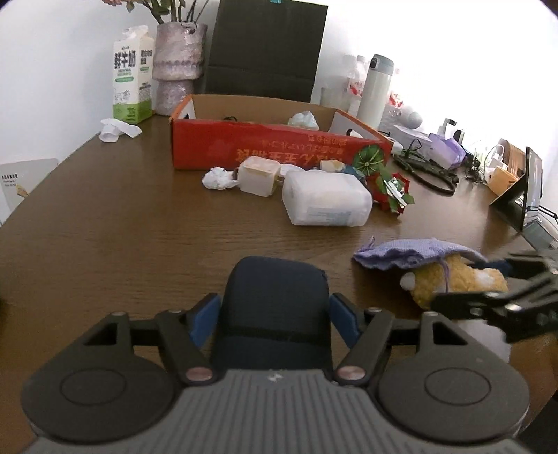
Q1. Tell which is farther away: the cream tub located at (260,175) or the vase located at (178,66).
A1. vase

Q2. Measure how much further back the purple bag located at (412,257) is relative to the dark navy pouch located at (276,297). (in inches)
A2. 1.8

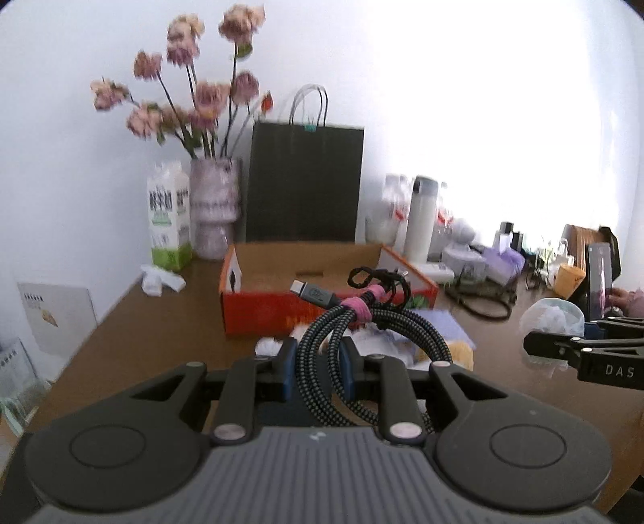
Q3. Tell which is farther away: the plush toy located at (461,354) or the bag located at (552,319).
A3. plush toy

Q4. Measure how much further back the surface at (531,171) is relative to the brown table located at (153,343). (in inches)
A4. 16.9

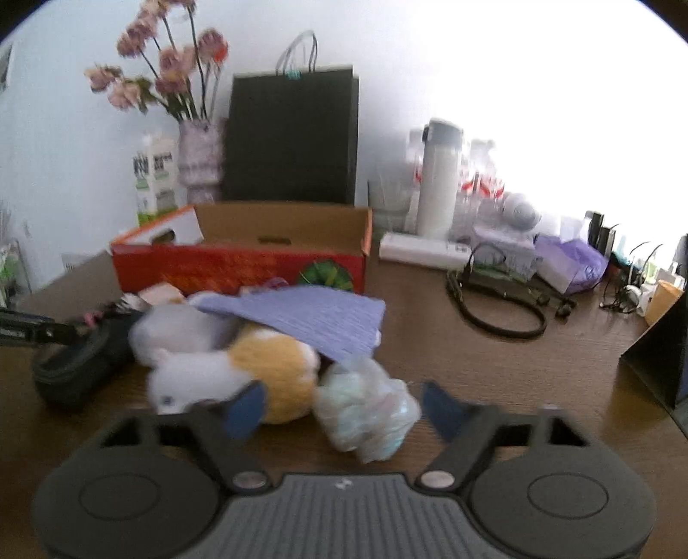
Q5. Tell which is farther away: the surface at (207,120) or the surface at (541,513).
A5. surface at (207,120)

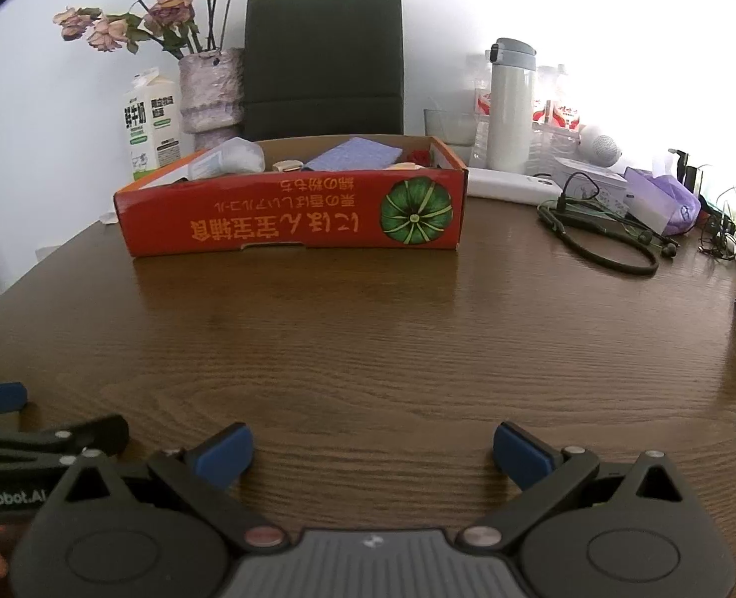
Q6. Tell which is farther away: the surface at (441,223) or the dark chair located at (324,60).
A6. dark chair located at (324,60)

